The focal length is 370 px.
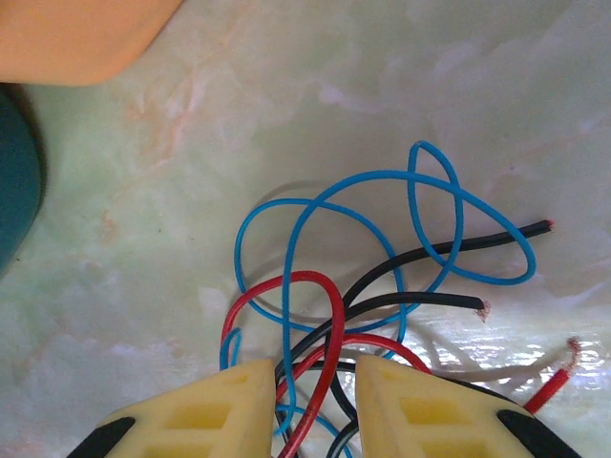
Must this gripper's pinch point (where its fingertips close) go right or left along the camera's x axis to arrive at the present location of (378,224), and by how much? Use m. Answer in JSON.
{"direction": "right", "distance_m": 0.020}

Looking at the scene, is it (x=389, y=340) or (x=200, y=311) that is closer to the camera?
(x=389, y=340)

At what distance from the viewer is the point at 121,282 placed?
0.523ft

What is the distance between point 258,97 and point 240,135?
1.4 centimetres

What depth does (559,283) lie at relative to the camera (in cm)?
10.2

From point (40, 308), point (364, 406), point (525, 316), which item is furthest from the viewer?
point (40, 308)

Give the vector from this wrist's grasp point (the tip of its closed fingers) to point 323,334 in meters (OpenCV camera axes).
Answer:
(0.003, -0.001, 0.032)

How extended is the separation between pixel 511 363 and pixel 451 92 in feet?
0.267

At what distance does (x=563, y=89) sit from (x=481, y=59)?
0.070 ft

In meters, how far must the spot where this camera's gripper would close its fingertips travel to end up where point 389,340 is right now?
0.036

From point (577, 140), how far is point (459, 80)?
0.033 m

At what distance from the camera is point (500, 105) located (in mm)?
98

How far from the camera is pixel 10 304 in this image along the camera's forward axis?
190 mm

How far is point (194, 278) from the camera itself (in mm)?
145

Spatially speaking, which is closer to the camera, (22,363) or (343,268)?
(343,268)

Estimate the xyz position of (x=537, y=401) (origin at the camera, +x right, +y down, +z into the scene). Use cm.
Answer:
(6.7, 5.1, 10.8)

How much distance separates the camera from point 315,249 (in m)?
0.125

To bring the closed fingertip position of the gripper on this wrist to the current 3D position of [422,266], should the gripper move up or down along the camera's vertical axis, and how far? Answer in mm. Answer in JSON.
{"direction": "up", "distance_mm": 25}

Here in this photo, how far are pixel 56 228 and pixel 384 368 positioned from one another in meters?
0.158

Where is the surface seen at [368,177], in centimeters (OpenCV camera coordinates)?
(1.8, -1.6, 11.4)

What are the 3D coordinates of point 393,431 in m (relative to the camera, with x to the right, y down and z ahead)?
(0.014, 0.032, 0.059)

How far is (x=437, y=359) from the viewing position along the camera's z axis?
4.66 inches

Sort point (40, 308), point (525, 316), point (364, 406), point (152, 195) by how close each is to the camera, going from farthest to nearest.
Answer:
point (40, 308) → point (152, 195) → point (525, 316) → point (364, 406)

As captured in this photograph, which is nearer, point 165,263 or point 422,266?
point 422,266

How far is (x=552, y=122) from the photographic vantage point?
0.095 m

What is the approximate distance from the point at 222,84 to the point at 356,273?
77mm

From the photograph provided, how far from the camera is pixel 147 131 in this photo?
13.8 centimetres
